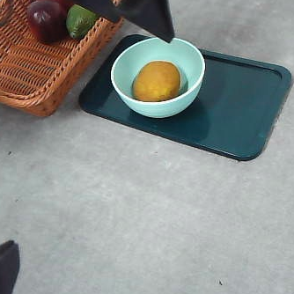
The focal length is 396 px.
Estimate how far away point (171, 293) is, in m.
0.40
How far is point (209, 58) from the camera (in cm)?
58.1
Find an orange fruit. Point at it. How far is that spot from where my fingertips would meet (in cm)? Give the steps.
Where the fingertips would meet: pixel (167, 252), depth ≈ 12.3 cm
Orange fruit: pixel (156, 82), depth ≈ 50.2 cm
Ahead = object depth − fingertip depth = 50.2 − 12.3 = 37.9 cm
Right of the fingertips ≈ -1.2 cm
Down from the fingertips ≈ -12.5 cm
Straight-line distance = √(ahead² + right² + down²) = √(37.9² + (-1.2)² + (-12.5)²) = 39.9 cm
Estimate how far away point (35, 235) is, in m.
0.46
